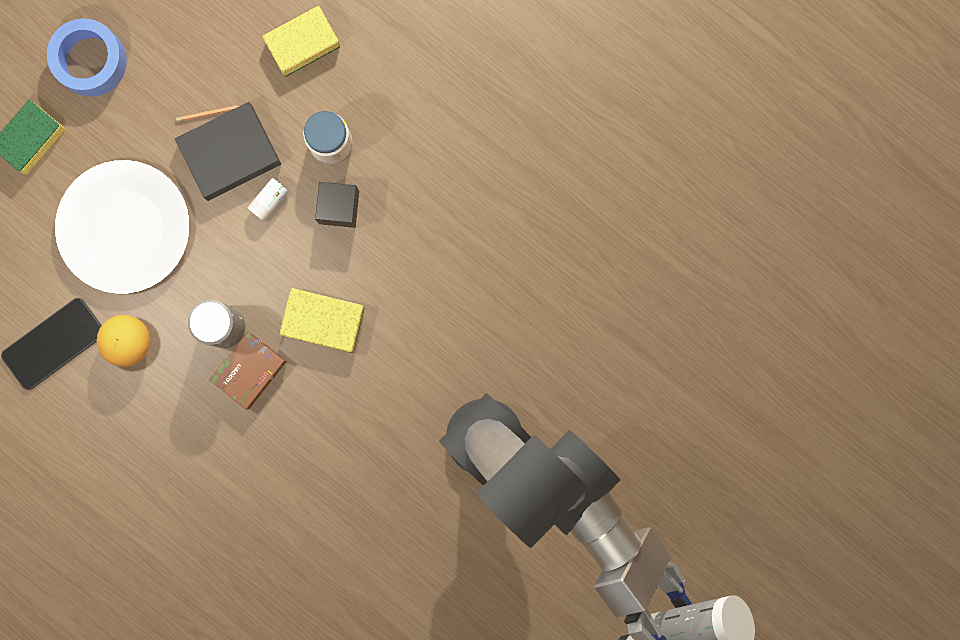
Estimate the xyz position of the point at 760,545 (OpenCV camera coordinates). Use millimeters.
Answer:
(429, 345, 2199)

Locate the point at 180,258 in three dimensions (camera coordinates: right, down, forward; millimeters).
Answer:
(-459, -94, 2203)

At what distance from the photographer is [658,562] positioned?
1824mm

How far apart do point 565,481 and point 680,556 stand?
641mm

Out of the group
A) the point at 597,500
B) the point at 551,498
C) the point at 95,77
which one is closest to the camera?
the point at 551,498

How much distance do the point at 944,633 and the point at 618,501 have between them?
535 millimetres

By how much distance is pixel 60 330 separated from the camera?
7.247ft

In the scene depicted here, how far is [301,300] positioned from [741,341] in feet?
2.227

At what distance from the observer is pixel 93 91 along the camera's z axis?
7.249 feet

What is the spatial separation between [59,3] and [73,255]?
399 millimetres

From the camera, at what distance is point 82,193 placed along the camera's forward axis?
221.7 centimetres

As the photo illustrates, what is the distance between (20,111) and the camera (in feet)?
7.222

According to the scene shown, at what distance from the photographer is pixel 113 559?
2.196 meters

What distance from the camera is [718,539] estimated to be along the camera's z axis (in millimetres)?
2200

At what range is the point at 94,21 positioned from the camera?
2.199 metres

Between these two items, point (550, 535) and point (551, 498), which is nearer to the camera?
point (551, 498)
